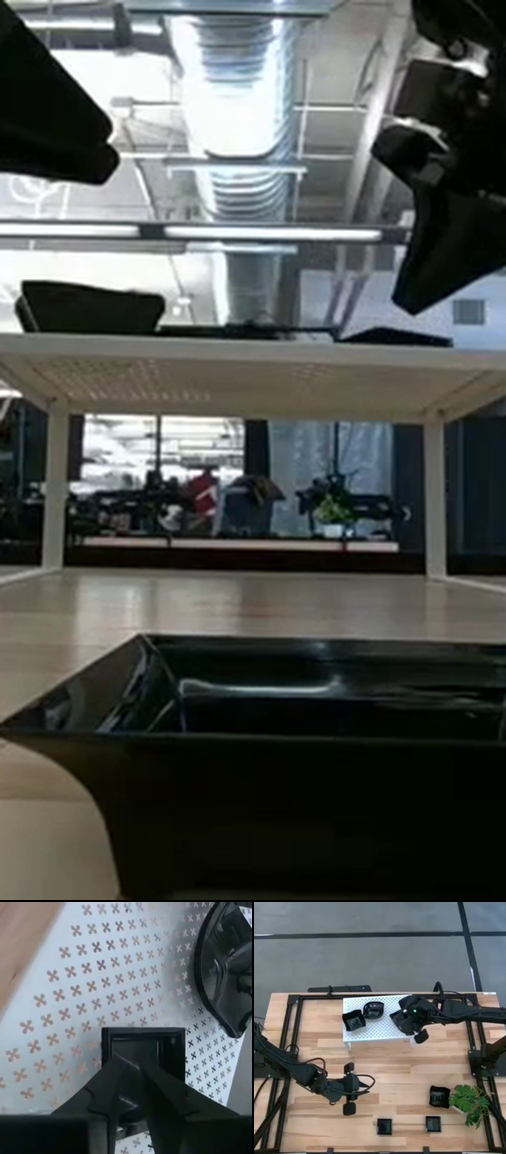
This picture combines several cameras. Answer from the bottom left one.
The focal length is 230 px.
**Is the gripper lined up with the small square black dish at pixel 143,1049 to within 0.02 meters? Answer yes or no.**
yes

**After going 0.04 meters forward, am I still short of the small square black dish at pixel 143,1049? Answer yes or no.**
no

